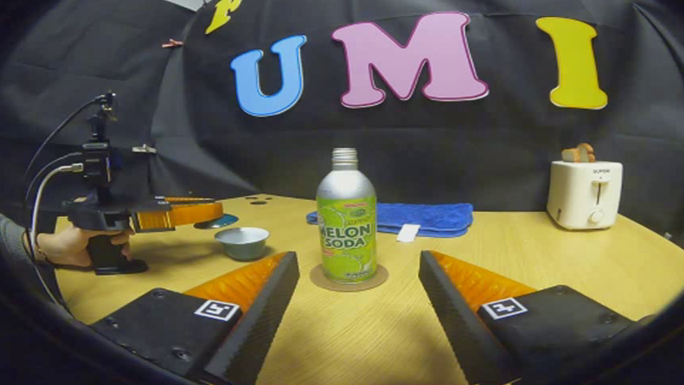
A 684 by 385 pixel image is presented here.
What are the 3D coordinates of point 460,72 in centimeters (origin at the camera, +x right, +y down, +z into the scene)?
(26.9, -30.4, 47.5)

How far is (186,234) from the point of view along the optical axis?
0.482 metres

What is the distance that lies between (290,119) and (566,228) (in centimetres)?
75.5

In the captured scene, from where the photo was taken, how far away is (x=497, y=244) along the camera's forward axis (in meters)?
0.365

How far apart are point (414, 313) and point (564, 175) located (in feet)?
1.336

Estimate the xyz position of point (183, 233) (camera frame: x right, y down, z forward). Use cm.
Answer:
(-35.6, 11.5, 49.2)

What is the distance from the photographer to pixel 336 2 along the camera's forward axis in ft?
1.726

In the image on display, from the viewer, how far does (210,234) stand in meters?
0.488

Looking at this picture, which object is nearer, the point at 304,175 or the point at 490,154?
the point at 490,154

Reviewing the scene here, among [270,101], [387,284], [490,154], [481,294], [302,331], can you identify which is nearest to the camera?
[481,294]

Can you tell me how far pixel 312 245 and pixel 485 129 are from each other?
0.462m

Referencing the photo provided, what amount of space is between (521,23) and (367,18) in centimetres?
40.1

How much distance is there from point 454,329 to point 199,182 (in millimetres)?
1025

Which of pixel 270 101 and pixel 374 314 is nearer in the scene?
pixel 374 314

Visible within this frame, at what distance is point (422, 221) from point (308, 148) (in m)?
0.395

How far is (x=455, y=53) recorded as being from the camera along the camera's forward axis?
46.2cm

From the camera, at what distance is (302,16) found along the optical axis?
0.580 m

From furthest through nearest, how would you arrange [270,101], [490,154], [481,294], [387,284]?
[270,101], [490,154], [387,284], [481,294]

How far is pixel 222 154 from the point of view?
33.99 inches

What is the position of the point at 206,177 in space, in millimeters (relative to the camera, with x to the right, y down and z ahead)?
(-525, -52, 893)

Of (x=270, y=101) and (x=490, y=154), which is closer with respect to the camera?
(x=490, y=154)

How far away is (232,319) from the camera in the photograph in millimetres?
79

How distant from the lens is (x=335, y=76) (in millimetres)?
607
